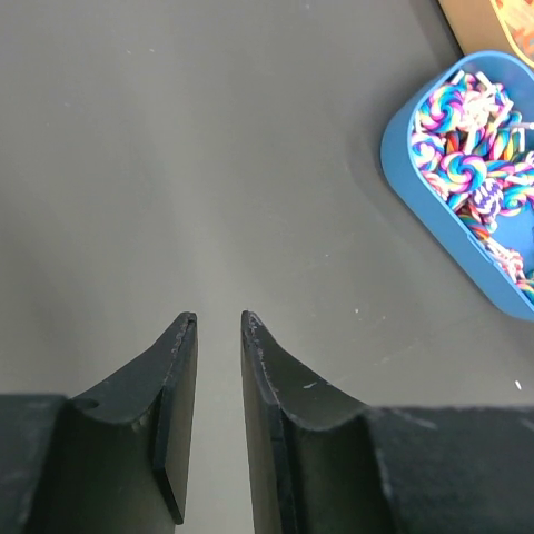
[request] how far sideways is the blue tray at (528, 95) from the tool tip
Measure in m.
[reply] Right: 0.202 m.
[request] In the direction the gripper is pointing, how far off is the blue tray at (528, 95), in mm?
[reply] ~187 mm.
